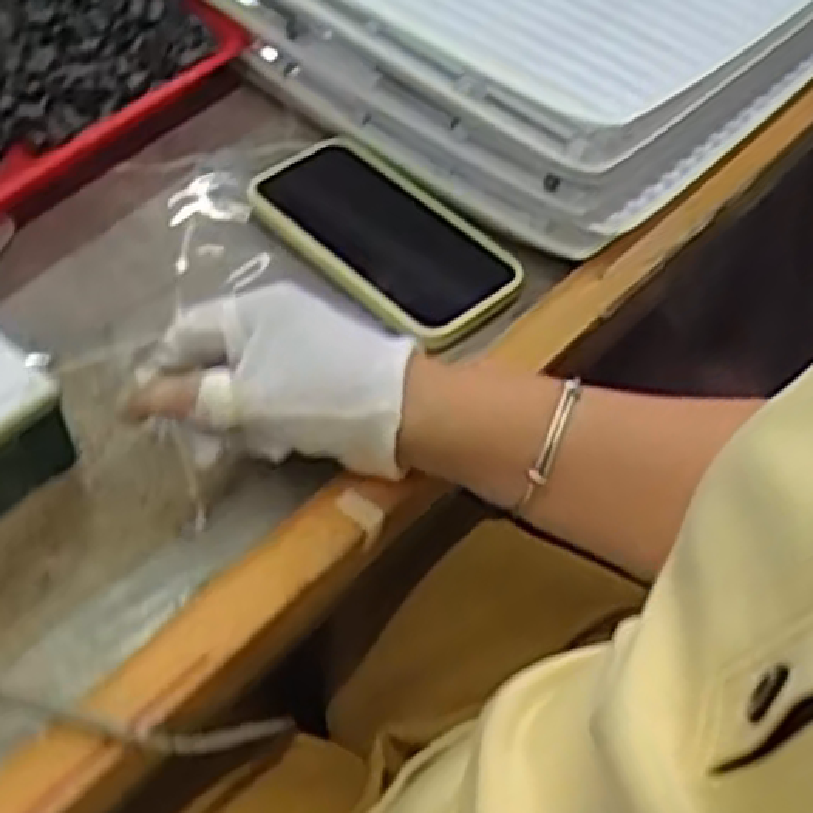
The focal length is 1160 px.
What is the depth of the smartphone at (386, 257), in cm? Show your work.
Opposite edges: (277, 164), (490, 320)
Real span across the line of sight ≈ 14.3 cm
Apparent span = √((490 - 277)² + (320 - 164)²) = 264 px
Depth = focal length · real span / apparent span = 1160 · 14.3 / 264 = 62.8 cm
